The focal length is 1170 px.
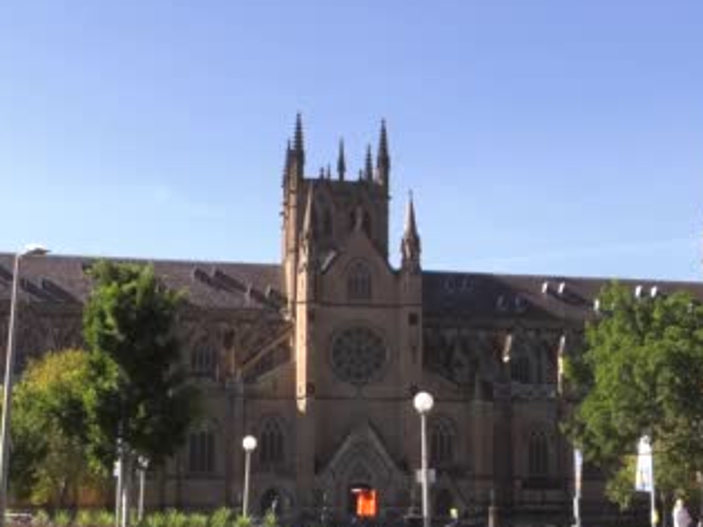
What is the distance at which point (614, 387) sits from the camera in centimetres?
6195

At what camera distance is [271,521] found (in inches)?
1756

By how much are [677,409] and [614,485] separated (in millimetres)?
10625

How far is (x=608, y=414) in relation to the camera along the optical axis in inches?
2484

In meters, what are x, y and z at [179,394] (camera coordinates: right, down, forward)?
(-5.99, 4.58, 41.45)

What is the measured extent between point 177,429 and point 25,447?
28472mm

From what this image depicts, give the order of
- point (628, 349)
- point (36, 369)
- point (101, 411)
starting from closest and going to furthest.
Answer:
point (101, 411), point (628, 349), point (36, 369)

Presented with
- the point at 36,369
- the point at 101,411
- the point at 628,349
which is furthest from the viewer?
the point at 36,369

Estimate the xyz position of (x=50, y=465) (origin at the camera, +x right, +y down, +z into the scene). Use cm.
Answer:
(-1752, 1180, 6965)

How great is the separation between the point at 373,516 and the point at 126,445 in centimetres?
3294

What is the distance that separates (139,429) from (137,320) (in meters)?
3.70

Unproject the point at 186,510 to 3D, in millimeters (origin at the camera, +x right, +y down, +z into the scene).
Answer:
(-11148, 16747, 80261)

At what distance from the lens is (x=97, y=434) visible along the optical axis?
4023 centimetres

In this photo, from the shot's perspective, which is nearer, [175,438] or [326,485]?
[175,438]

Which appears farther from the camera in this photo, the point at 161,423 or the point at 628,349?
the point at 628,349

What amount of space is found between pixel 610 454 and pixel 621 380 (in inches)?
198

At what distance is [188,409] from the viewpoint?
41.3 meters

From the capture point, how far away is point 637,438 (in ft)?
205

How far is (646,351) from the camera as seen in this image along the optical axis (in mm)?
59331

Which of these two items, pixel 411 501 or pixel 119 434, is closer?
pixel 119 434

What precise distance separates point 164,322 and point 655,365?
28.0 metres

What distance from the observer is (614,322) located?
6568 cm

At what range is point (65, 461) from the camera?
228 feet
